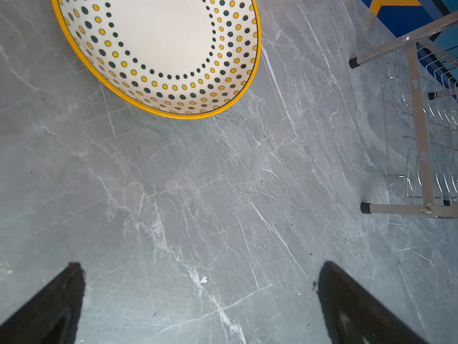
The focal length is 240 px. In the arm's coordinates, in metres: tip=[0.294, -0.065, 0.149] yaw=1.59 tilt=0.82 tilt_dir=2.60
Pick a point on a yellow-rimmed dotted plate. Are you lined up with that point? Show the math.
Yellow-rimmed dotted plate: pixel (155, 5)
Spot straight below the gripper: (127, 228)
Error right in the image ≈ 0.012 m
Error up in the image ≈ 0.200 m
Image right, in the arm's axes = (cos(yaw), sin(yaw)) = (cos(1.59), sin(1.59)) = (-0.019, 1.000)
Image up, in the arm's axes = (-sin(yaw), cos(yaw)) = (-1.000, -0.019)
Move = error right * image right + error up * image up = 0.012 * (-0.019, 1.000) + 0.200 * (-1.000, -0.019) = (-0.200, 0.008) m
Goal = tip + move = (0.294, -0.065) + (-0.200, 0.008) = (0.094, -0.057) m
Distance to move = sqrt((-0.200)^2 + 0.008^2) = 0.200 m
Lined up (within 0.02 m)? 0.200 >= 0.02, so no
